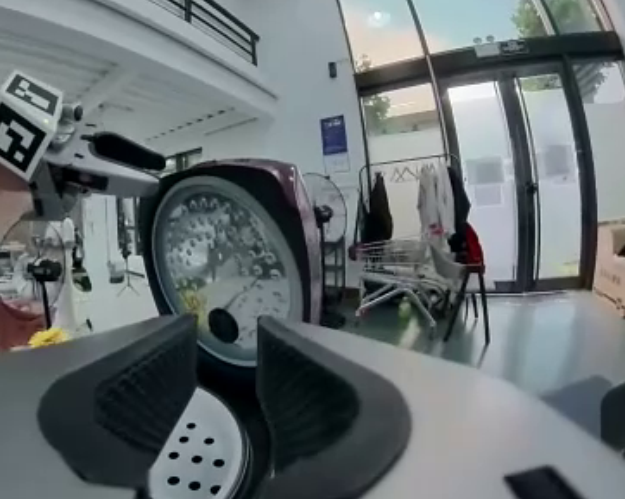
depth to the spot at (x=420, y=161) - 281 cm
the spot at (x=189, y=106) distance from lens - 293 cm
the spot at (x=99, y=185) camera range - 21 cm
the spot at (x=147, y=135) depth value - 373 cm
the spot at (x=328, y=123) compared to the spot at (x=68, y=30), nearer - the spot at (x=68, y=30)
